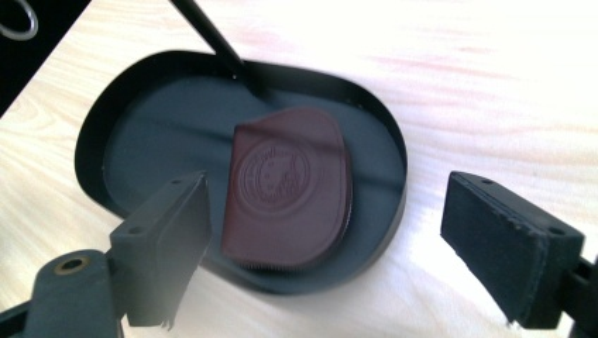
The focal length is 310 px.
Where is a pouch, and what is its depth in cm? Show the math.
Location: (289, 186)
Endpoints: (281, 269), (299, 107)
Apparent size = sqrt((299 - 281)^2 + (269 - 107)^2) = 163 px
Real size ≈ 10.7 cm
Distance from the camera = focal length * real size / apparent size = 310 * 10.7 / 163 = 20.3 cm
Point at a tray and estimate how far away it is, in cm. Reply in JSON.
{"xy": [106, 127], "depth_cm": 30.6}
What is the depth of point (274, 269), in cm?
20.2
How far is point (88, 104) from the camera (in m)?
0.350
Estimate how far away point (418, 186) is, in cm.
19.6
